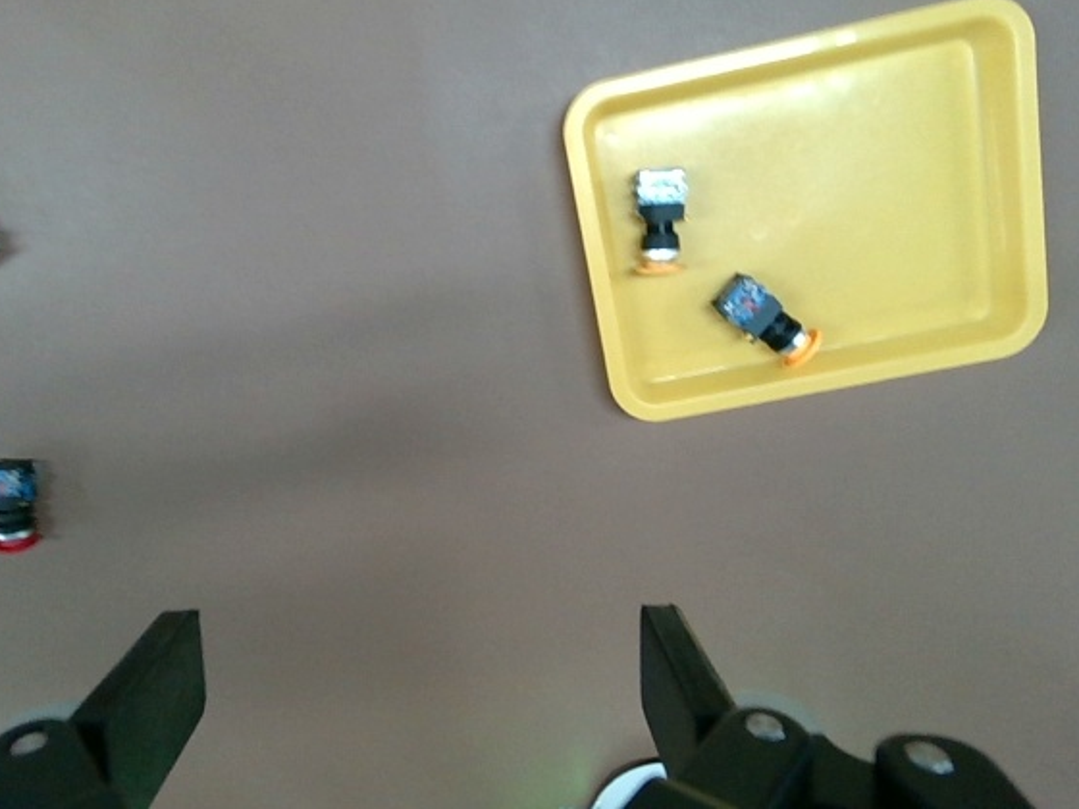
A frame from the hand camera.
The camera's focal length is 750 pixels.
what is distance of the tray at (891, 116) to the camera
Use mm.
Roughly 561 mm from the viewpoint.
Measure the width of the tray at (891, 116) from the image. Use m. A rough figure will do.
Close to 0.34 m.
